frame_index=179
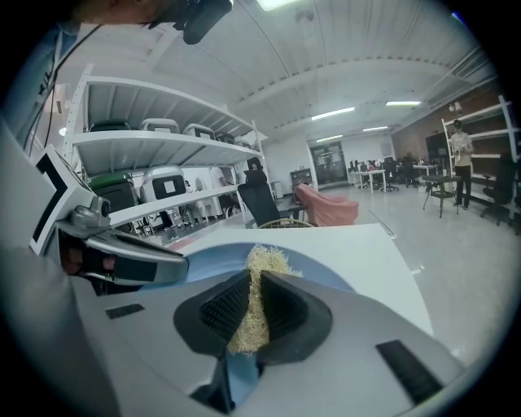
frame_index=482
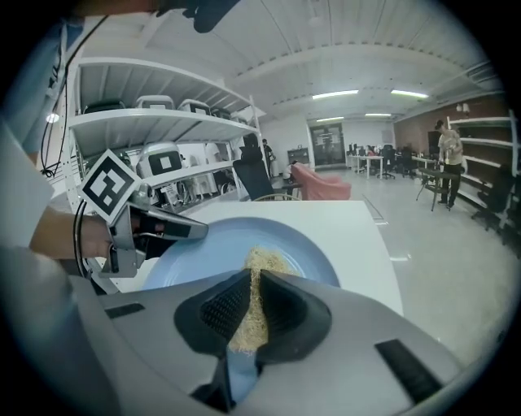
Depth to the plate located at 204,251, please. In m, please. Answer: 0.210
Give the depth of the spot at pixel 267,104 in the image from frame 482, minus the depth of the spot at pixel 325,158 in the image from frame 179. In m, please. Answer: -1.571
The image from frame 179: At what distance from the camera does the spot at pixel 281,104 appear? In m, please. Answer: 2.426
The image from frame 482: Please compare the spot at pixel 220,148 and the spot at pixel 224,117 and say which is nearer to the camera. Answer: spot at pixel 224,117
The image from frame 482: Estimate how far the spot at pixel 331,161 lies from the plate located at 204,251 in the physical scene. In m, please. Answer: 6.275
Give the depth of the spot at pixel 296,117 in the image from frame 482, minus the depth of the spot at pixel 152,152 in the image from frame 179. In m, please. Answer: 3.284
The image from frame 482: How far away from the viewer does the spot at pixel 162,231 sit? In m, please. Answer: 0.147
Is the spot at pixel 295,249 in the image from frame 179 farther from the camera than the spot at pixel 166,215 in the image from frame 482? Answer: yep
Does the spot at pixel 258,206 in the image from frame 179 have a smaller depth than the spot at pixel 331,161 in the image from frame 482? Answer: yep
